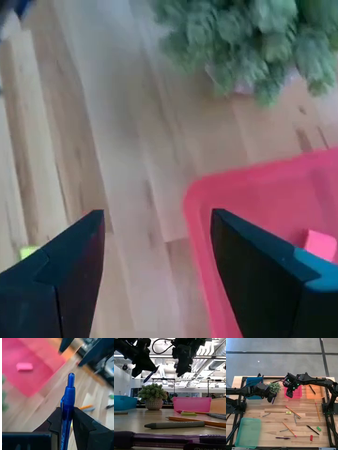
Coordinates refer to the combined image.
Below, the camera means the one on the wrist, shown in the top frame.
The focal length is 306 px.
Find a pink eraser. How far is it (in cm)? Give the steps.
Position in the image: (316, 245)
Endpoints: (305, 240), (336, 250)
Size in pixels = sqrt((336 - 305)^2 + (250 - 240)^2) = 33 px
Real size: about 2.5 cm
Distance = focal length * real size / size in pixels = 306 * 2.5 / 33 = 23.2 cm
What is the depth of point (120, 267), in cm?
28.3
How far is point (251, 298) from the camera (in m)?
0.08
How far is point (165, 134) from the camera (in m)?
0.29
